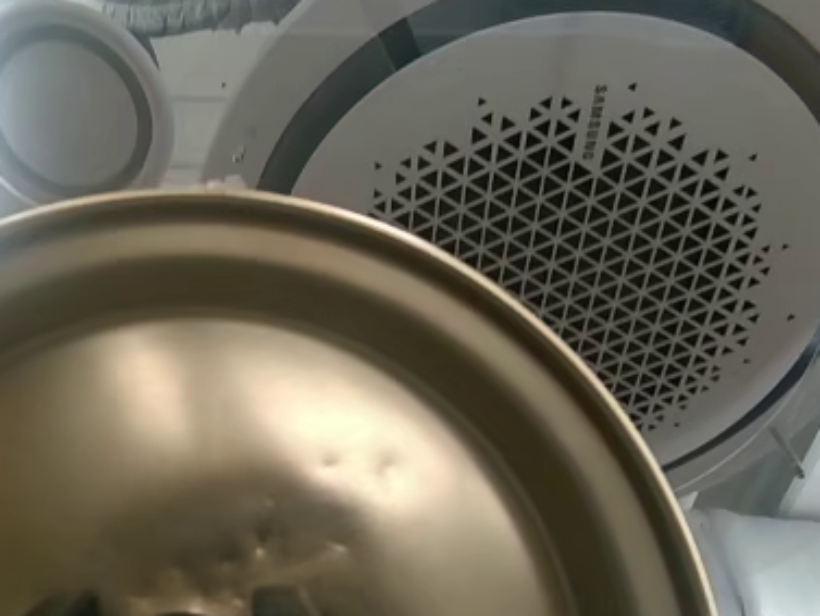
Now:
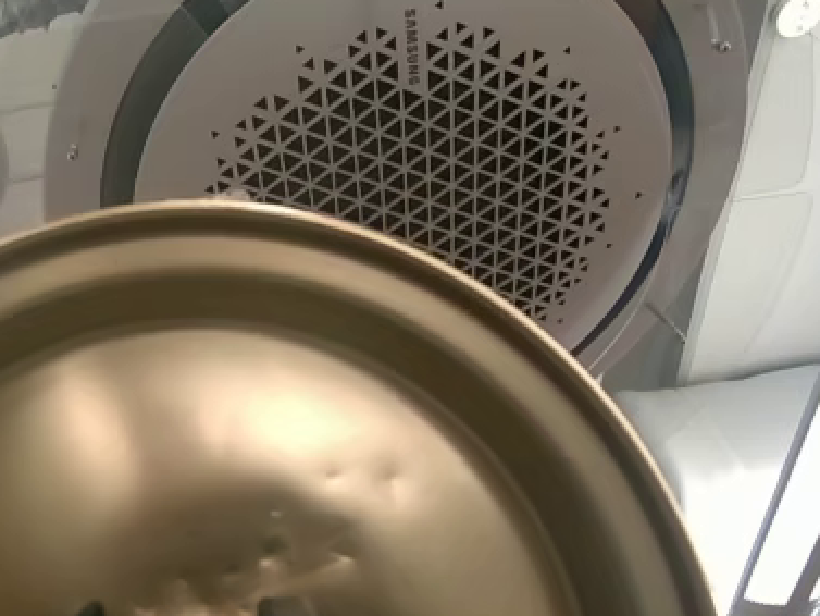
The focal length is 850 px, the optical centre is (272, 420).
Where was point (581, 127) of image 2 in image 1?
[748, 237]
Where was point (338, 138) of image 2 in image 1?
[497, 196]
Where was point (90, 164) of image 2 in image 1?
[251, 168]
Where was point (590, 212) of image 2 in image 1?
[735, 323]
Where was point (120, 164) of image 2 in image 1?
[279, 173]
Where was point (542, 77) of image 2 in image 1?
[720, 179]
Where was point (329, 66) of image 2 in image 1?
[506, 124]
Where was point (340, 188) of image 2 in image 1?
[487, 245]
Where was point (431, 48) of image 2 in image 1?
[613, 128]
